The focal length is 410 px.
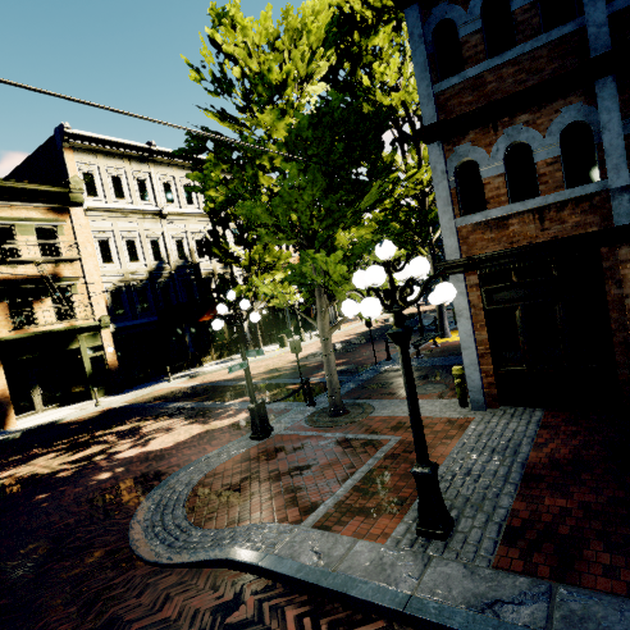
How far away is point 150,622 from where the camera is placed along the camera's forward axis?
186 inches

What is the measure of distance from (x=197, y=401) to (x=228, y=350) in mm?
13039

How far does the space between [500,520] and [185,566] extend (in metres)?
4.25

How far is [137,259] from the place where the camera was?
2494cm

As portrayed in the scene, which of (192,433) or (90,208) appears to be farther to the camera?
(90,208)

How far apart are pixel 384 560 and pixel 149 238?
24840mm

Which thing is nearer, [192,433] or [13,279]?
[192,433]

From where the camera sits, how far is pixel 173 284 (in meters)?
26.7

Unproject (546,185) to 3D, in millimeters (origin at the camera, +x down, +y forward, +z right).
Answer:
(-2475, 7807, 4422)

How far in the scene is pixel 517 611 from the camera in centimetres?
371

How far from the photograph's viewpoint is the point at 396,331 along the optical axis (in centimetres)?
490

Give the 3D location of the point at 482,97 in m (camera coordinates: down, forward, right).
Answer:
(-4.33, 8.22, 3.35)

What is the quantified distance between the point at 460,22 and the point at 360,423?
8773 millimetres

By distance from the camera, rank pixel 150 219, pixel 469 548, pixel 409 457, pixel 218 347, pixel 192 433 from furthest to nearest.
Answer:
pixel 218 347, pixel 150 219, pixel 192 433, pixel 409 457, pixel 469 548

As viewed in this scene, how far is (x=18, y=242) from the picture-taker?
19600 mm

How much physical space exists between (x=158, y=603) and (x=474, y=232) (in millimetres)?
8355

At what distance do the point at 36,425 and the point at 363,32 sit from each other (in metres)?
20.9

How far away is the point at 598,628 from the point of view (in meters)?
3.38

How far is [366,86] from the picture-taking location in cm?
1556

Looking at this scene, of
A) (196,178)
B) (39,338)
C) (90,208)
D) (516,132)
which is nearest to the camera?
(516,132)

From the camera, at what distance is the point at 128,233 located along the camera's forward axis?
24.5 m

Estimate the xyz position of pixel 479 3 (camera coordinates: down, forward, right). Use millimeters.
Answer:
(-6022, 7995, 3190)

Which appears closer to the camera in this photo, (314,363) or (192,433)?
(192,433)
